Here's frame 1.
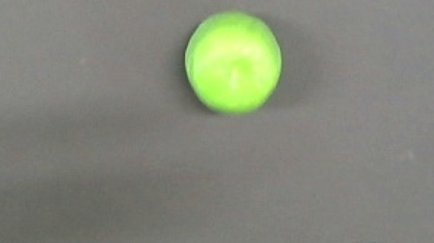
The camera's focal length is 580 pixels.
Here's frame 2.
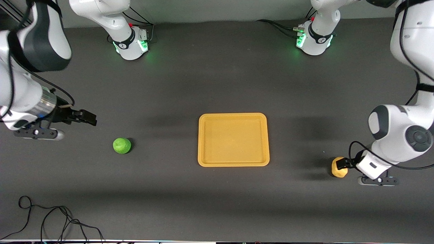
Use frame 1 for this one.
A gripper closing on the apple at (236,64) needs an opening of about 0.074 meters.
